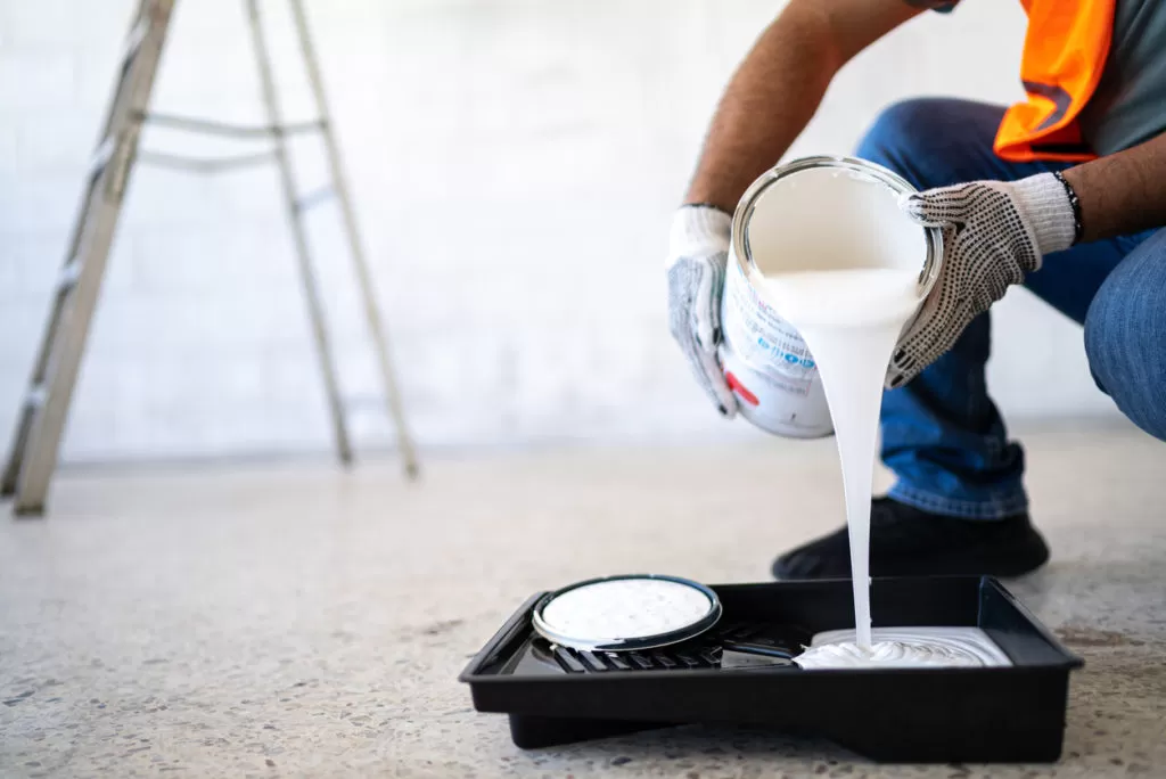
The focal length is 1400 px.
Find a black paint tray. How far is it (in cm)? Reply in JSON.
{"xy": [795, 693], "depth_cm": 93.0}
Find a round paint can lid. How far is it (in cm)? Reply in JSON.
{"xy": [626, 614], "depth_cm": 108.3}
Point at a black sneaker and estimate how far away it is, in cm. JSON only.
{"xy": [922, 547], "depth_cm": 141.2}
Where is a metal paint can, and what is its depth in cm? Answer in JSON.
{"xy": [769, 336], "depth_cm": 112.9}
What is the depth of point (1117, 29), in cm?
127.4
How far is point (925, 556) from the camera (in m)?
1.412
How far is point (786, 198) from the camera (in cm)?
114.7
